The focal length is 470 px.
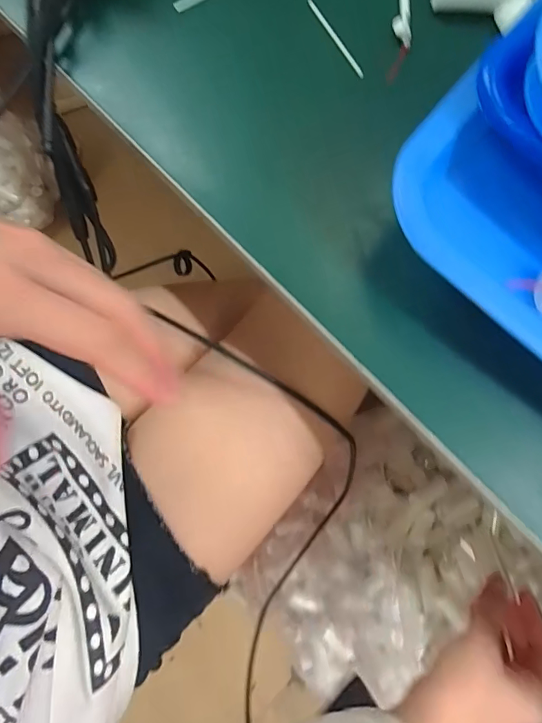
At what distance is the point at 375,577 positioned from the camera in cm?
56.8

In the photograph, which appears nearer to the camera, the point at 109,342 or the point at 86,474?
the point at 109,342

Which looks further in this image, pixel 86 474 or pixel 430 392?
pixel 86 474

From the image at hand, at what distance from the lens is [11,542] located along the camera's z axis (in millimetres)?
320

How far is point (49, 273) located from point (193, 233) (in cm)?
61.2

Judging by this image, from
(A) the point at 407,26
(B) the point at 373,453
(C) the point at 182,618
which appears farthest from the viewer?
(B) the point at 373,453

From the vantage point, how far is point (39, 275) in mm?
176

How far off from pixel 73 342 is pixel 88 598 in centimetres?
21.6

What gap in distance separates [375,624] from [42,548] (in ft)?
1.314

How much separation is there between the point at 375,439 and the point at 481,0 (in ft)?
1.649

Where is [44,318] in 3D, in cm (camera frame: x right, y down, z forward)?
(-8.1, -1.9, 17.6)

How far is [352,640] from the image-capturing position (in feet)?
1.968

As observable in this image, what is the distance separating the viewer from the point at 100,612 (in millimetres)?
340

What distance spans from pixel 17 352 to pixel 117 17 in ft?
0.833

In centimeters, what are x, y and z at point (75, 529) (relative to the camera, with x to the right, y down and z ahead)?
(-13.1, 10.4, 36.1)

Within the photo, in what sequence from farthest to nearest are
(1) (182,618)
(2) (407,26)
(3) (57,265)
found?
(1) (182,618) > (2) (407,26) > (3) (57,265)

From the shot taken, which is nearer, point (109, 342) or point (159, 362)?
point (109, 342)

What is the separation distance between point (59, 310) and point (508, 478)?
23.1cm

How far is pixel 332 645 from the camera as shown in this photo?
1.965 ft

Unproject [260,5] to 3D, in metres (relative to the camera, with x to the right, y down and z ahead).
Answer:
(-0.007, -0.242, 0.275)

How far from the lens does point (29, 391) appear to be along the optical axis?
38.0 centimetres

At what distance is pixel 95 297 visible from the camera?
19.2cm

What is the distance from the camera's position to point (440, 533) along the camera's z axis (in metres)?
0.589
